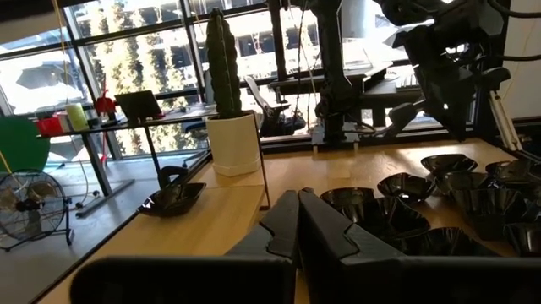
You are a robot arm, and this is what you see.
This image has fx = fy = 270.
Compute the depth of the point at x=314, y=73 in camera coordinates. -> 1216 millimeters
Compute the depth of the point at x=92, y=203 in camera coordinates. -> 2335 millimeters
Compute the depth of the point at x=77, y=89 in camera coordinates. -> 3227 millimeters
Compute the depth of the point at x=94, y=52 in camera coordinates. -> 3160 millimeters
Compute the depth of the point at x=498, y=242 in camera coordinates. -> 344 millimeters
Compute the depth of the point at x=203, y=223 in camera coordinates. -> 400 millimeters
